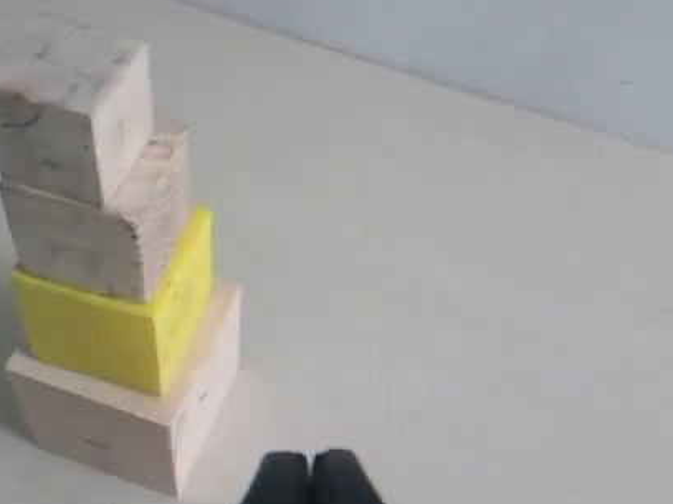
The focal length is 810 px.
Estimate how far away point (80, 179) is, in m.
0.261
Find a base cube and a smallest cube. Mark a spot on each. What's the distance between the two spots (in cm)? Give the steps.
Base cube: at (146, 440), depth: about 36.5 cm
Smallest cube: at (65, 93), depth: about 24.3 cm
Offset in the image plane: about 12.6 cm
Depth offset = 36.5 - 24.3 = 12.2 cm
Distance = sqrt(offset in the image plane^2 + depth offset^2) = sqrt(12.6^2 + 12.2^2) = 17.5 cm
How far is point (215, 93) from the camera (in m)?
0.587
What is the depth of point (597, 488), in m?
0.421
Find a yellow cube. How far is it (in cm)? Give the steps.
Location: (128, 342)
Edge pixels: (31, 351), (211, 289)
Span in pixels = sqrt((211 - 31)^2 + (351 - 289)^2) = 190 px
Physical span: about 8.2 cm
Depth = focal length * physical span / span in pixels = 810 * 8.2 / 190 = 35.0 cm
